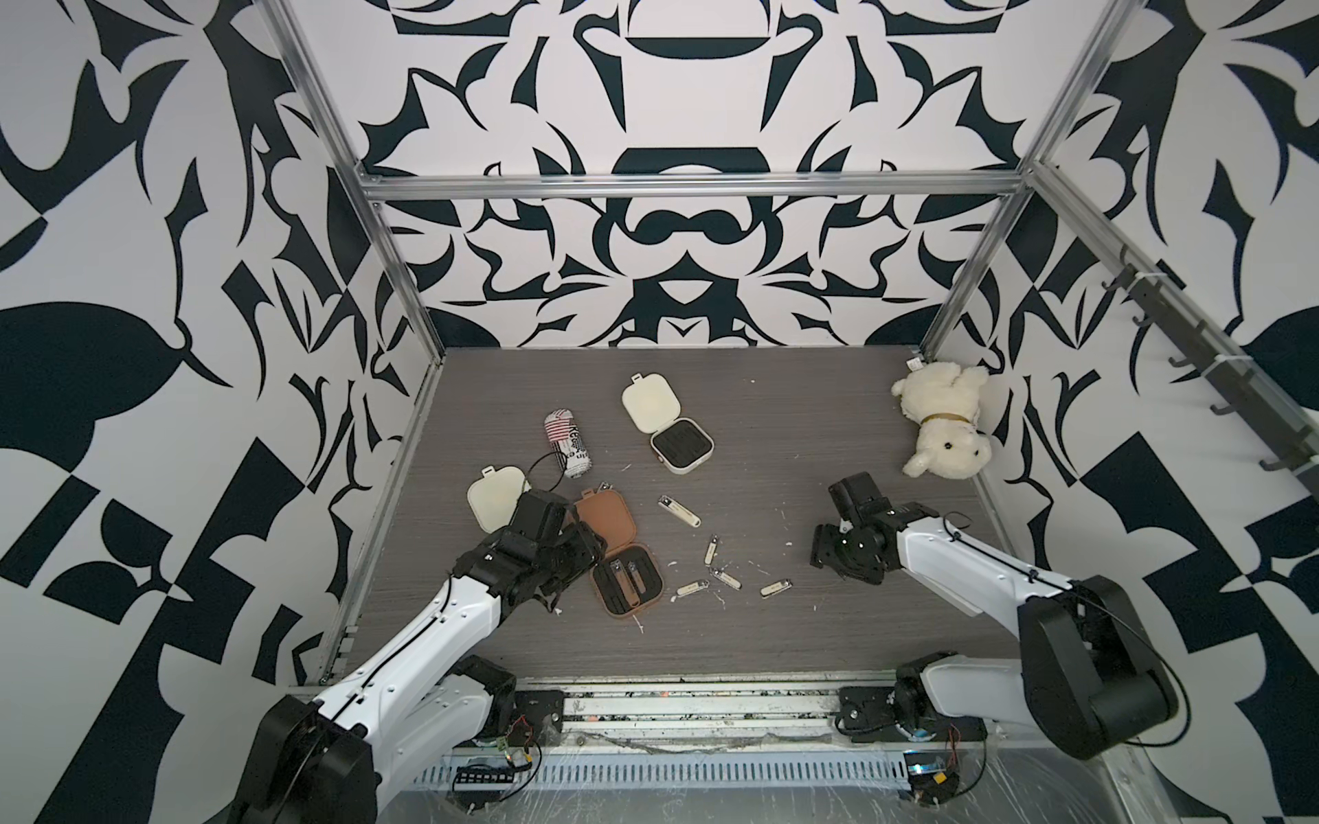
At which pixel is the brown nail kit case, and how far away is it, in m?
(627, 582), 0.867 m
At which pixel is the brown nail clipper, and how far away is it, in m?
(616, 566), 0.882 m
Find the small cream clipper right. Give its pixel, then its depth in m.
(775, 588), 0.871 m
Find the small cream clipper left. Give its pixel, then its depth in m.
(695, 586), 0.878 m
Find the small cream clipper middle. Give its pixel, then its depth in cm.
(729, 579), 88.0 cm
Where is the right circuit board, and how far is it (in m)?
(931, 783), 0.721 m
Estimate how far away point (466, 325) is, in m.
1.207
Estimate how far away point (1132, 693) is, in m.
0.432
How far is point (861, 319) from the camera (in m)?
1.214
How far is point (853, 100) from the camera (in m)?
0.851
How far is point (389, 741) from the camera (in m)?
0.450
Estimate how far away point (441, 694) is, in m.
0.604
